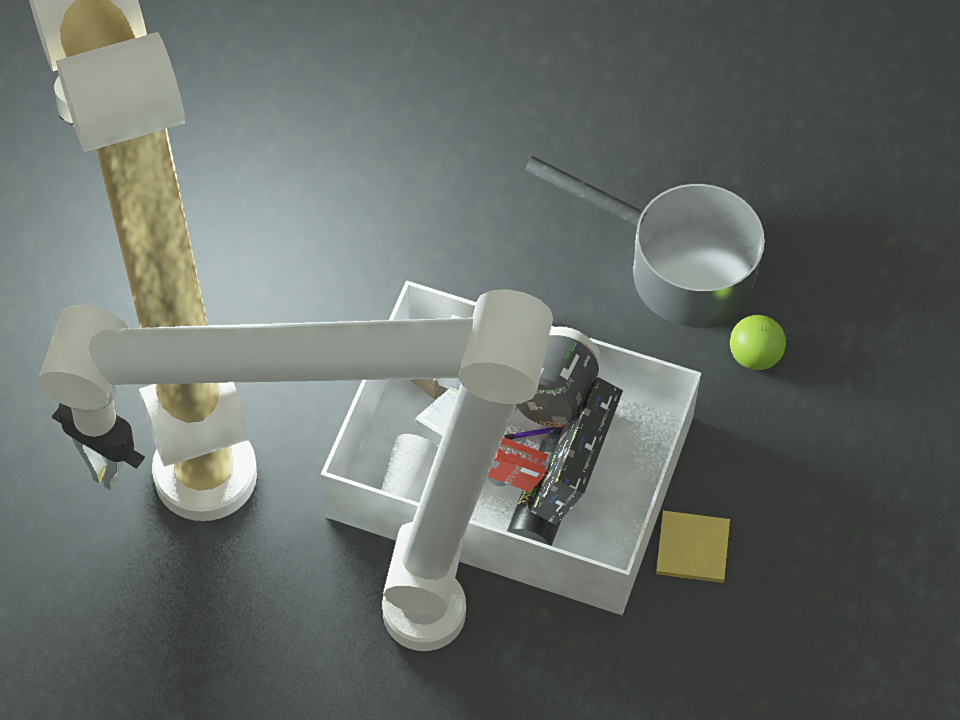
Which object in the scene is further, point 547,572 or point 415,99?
point 415,99

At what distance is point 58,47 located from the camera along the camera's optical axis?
256.6 centimetres

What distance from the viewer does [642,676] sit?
2.908 metres

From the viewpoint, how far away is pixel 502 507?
3.019 meters

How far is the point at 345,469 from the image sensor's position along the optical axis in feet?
9.914

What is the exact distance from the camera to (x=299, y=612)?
294.6 cm

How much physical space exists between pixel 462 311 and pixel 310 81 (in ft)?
1.642

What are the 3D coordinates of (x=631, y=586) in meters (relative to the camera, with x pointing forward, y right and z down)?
(2.949, 0.190, 0.284)

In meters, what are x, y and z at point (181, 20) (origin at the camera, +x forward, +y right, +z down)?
(3.411, -0.433, -0.492)

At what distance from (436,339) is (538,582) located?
27.31 inches

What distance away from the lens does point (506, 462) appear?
2.925m

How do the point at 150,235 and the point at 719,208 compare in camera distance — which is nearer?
the point at 150,235

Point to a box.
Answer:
[518, 465]

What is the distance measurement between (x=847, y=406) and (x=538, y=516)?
46.1 cm

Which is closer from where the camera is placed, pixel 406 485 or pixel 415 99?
pixel 406 485

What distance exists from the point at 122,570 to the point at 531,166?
2.489ft

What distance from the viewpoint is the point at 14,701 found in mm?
2881

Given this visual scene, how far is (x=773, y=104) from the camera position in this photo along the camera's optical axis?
10.988ft
